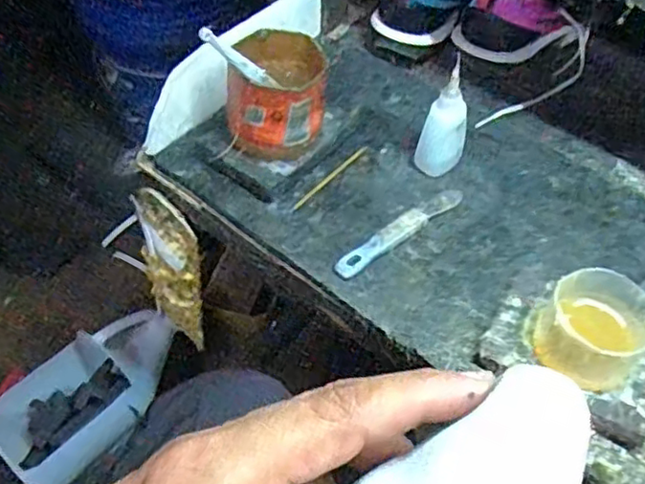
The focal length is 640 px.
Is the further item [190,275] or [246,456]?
[190,275]

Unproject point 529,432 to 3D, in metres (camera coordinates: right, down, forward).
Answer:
(0.055, 0.051, 0.171)

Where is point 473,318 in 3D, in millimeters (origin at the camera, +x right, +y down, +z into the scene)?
(112, 56, 477)

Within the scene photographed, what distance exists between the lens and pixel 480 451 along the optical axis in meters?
0.172

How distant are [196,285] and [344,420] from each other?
18.92 inches

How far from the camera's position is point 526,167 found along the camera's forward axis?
0.564m

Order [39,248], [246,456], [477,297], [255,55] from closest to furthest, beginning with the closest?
[246,456], [477,297], [255,55], [39,248]

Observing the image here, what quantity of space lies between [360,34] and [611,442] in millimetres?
472

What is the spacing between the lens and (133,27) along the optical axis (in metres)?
1.129

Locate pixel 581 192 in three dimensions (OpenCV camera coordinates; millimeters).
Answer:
(222, -42, 550)

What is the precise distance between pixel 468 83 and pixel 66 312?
0.893m

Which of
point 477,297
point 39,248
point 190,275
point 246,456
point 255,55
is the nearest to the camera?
point 246,456

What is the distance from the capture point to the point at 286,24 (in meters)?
0.642

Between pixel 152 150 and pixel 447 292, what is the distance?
28.3cm

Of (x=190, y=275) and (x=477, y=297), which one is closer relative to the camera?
(x=477, y=297)

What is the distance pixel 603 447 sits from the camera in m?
0.416

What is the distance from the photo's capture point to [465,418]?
17.8cm

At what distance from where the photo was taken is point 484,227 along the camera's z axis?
530mm

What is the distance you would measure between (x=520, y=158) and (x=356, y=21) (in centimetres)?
25.1

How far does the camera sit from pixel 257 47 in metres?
0.534

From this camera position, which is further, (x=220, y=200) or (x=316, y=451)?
(x=220, y=200)

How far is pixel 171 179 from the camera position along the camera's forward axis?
562mm

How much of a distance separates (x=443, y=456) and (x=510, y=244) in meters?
0.367
